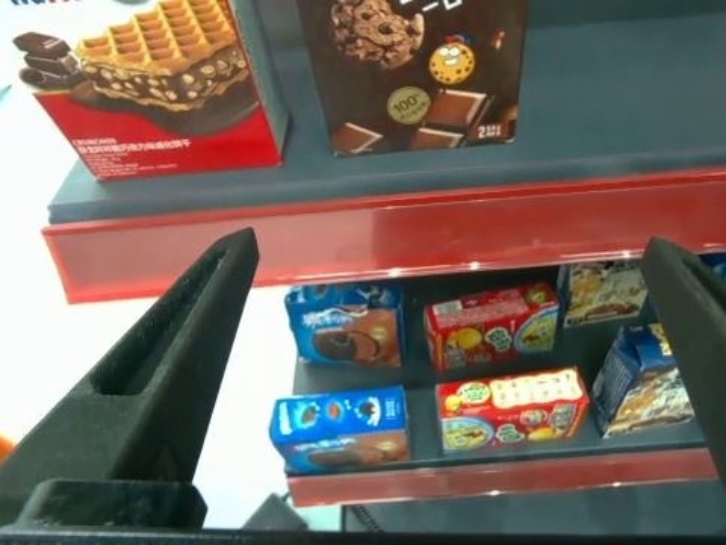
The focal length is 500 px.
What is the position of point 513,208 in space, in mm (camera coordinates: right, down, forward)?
(64, -27, 205)

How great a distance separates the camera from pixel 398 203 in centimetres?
20.6

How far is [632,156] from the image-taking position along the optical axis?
20.6 cm

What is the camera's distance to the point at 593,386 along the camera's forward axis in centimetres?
47.9

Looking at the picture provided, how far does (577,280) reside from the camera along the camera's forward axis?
0.508 metres

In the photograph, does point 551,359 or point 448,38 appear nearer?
point 448,38

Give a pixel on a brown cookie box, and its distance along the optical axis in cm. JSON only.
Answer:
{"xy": [418, 68], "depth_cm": 19.0}

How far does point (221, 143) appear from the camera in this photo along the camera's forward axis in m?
0.218

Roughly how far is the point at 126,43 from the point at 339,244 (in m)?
0.107

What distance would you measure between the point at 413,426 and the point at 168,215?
1.190 ft

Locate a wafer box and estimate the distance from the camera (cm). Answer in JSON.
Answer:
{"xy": [153, 76], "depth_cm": 19.5}

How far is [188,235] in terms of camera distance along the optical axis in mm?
218

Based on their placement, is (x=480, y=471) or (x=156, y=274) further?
(x=480, y=471)

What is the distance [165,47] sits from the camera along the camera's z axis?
187 mm

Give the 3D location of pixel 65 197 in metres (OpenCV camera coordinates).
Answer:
(-0.128, -0.032, 0.225)

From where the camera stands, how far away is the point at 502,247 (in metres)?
0.216

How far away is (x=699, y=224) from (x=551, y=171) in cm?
7.4

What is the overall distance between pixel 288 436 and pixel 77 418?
1.300 ft

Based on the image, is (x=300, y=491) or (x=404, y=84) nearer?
(x=404, y=84)
